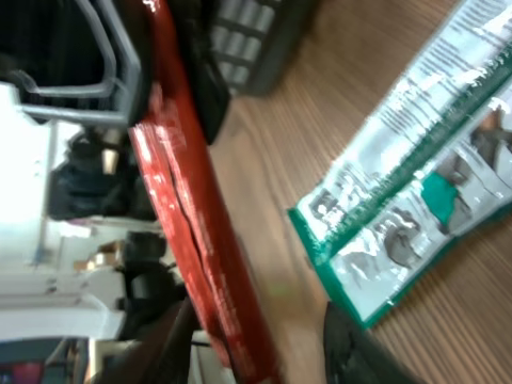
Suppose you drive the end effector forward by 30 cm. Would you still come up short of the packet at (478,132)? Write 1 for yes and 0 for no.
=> 0
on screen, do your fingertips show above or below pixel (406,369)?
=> In the frame, the fingertips are above pixel (406,369).
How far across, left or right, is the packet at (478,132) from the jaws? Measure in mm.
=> I'd say 141 mm to the right.
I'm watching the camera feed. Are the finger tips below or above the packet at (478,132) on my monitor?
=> The finger tips appear below the packet at (478,132) in the image.
